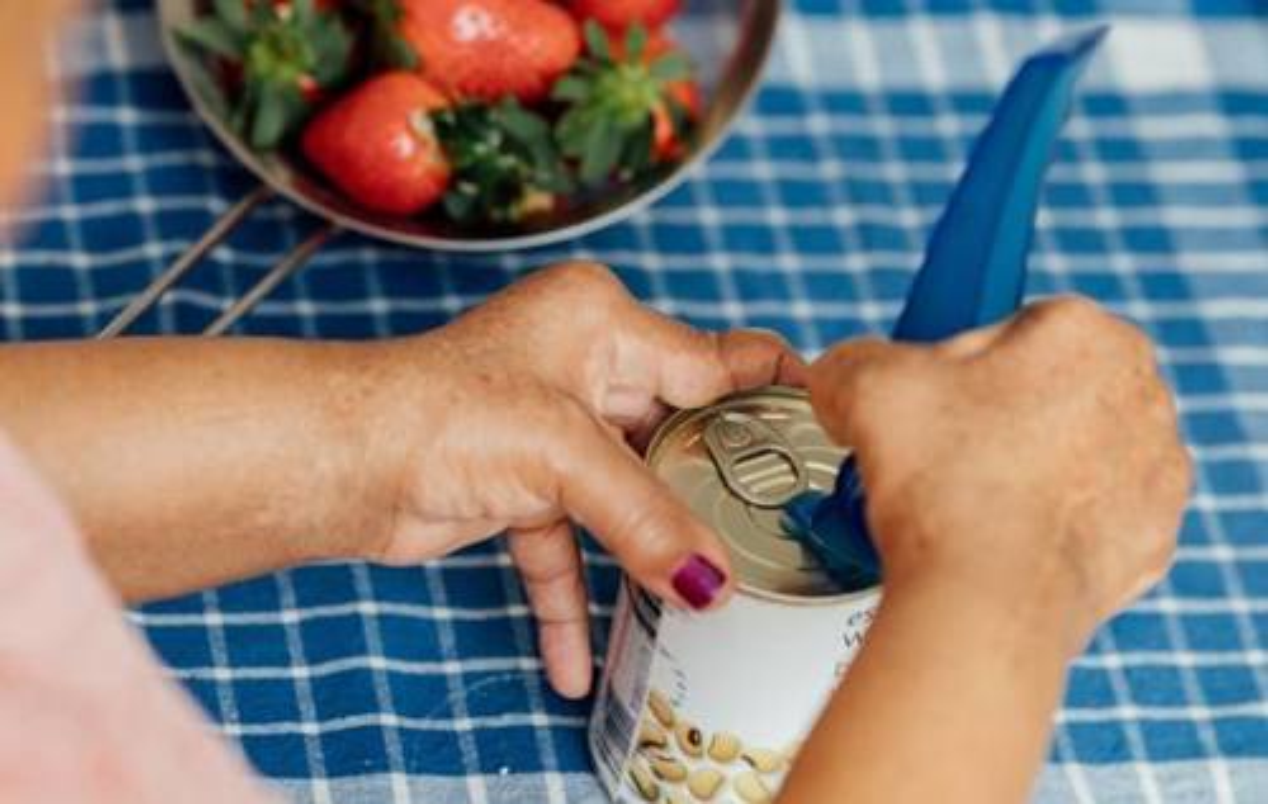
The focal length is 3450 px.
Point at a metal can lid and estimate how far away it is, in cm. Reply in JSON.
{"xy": [754, 483], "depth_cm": 95.9}
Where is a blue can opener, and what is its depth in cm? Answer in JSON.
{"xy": [962, 270], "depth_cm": 90.9}
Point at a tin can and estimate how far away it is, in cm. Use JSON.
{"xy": [741, 648], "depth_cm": 94.7}
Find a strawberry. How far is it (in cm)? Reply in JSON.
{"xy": [625, 105], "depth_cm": 114.7}
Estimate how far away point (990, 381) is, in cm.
88.8
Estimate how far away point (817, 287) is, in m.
1.20
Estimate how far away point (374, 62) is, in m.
1.17
